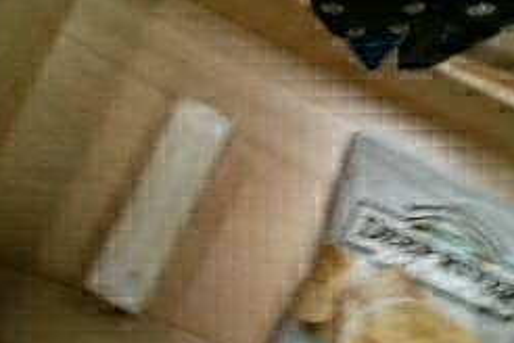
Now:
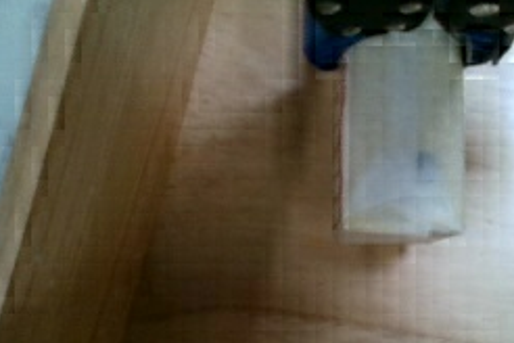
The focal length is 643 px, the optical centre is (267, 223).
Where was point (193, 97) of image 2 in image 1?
[11, 134]
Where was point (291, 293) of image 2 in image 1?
[47, 264]
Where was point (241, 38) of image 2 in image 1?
[48, 105]
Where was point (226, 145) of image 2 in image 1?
[26, 168]
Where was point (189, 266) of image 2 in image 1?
out of view
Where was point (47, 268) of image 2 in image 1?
out of view
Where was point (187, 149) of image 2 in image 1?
[1, 165]
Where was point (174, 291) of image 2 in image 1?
out of view
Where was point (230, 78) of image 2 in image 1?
[36, 128]
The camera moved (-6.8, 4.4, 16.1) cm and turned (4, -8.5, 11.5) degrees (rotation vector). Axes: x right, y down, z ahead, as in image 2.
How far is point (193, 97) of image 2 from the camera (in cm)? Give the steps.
Match in image 1: (11, 134)
Lens distortion: small
With the camera's turn undone = (11, 134) rotated by (-4, 8.5, -11.5) degrees = (109, 223)
Disparity in y = 223 − 97 = 126 px
Pixels from centre = 223 − 223 = 0 px
Depth = (focal length × move down − pixels from centre × move ahead) ÷ disparity = (643 × 4.4 − 0 × 16.1) ÷ 126 = (2829.2 − 0) ÷ 126 = 2829.2 ÷ 126 = 22.5 cm
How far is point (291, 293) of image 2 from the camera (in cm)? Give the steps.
Match in image 1: (47, 264)
Lens distortion: small
With the camera's turn undone = (47, 264) rotated by (-4, 8.5, -11.5) degrees = (164, 339)
Disparity in x = 164 − 291 = -127 px
Pixels from centre = 164 − 267 = -103 px
Depth = (focal length × move right − pixels from centre × move ahead) ÷ disparity = (643 × (-6.8) − (-103) × 16.1) ÷ (-127) = (-4372.4 − (-1658.3)) ÷ (-127) = -2714.1 ÷ (-127) = 21.4 cm
